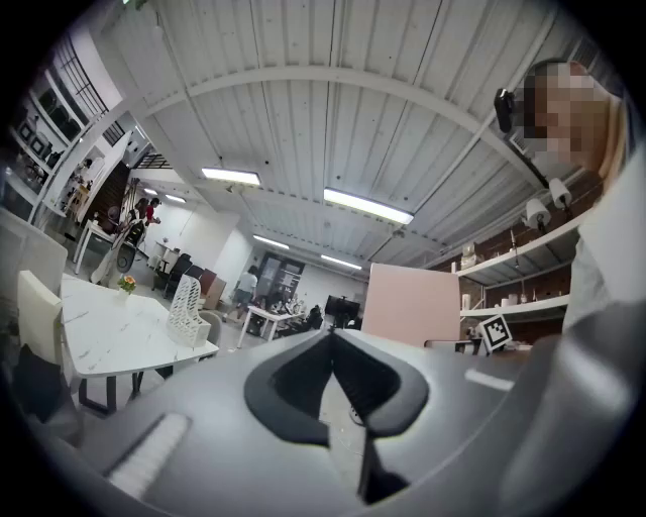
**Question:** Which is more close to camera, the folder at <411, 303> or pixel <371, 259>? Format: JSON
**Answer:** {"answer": "folder at <411, 303>"}

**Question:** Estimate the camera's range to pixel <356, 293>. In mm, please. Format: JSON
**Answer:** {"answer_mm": 5130}

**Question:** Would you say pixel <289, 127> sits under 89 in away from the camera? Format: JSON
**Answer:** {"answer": true}

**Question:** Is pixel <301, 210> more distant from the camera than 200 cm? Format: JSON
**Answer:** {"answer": true}

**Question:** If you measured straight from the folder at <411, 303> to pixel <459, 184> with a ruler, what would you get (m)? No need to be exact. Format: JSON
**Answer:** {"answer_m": 2.08}

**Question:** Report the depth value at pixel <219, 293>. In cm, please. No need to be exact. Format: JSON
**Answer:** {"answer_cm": 373}

